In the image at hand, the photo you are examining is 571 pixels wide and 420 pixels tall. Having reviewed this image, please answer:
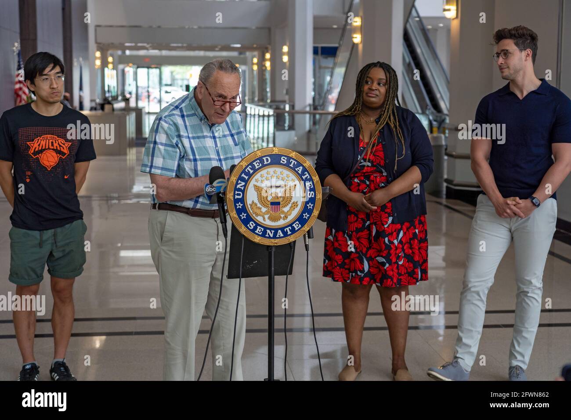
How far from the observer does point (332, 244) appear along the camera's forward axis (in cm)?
305

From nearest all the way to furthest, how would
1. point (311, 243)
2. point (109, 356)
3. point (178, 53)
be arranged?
point (109, 356)
point (311, 243)
point (178, 53)

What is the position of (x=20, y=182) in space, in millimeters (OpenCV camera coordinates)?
(-1101, -116, 2875)

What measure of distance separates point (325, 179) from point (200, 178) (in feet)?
2.91

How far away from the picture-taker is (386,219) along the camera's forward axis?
2951mm

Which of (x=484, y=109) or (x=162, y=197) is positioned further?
(x=484, y=109)

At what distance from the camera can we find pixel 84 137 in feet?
9.78

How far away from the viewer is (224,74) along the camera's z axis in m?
2.18

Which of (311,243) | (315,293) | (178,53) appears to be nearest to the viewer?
(315,293)

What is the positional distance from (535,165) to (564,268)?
105 inches

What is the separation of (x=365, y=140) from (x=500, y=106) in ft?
1.98

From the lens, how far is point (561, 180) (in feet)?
9.58

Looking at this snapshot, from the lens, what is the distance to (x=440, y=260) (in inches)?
222

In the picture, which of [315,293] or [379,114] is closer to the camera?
[379,114]

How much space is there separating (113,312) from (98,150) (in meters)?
11.0

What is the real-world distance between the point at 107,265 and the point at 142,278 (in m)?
0.51

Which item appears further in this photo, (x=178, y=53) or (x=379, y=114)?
(x=178, y=53)

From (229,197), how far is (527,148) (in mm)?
1527

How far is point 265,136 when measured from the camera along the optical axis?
13.9 m

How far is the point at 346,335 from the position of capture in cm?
317

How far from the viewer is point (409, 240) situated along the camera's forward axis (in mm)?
3002

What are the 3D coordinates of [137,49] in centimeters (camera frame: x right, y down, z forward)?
(-583, -630, 2719)
